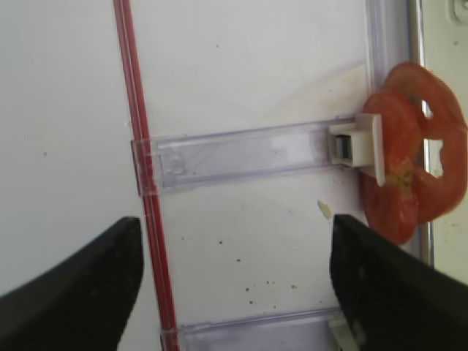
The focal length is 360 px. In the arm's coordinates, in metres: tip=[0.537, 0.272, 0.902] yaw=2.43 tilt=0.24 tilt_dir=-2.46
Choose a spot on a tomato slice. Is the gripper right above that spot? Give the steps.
Tomato slice: at (390, 205)
Where the gripper would land: (226, 172)
Gap right in the image: about 0.093 m
Gap up in the image: about -0.012 m
Image right, in the arm's axes = (cos(yaw), sin(yaw)) = (cos(2.43), sin(2.43)) = (-0.757, 0.653)
Image up, in the arm's axes = (-sin(yaw), cos(yaw)) = (-0.653, -0.757)
Move = gap right * image right + gap up * image up = 0.093 * (-0.757, 0.653) + (-0.012) * (-0.653, -0.757) = (-0.063, 0.070) m
New position = tip + move = (0.537, 0.272) + (-0.063, 0.070) = (0.474, 0.342) m
Distance to move = sqrt((-0.063)^2 + 0.070^2) = 0.094 m
Lined up (within 0.02 m)? 0.094 >= 0.02, so no
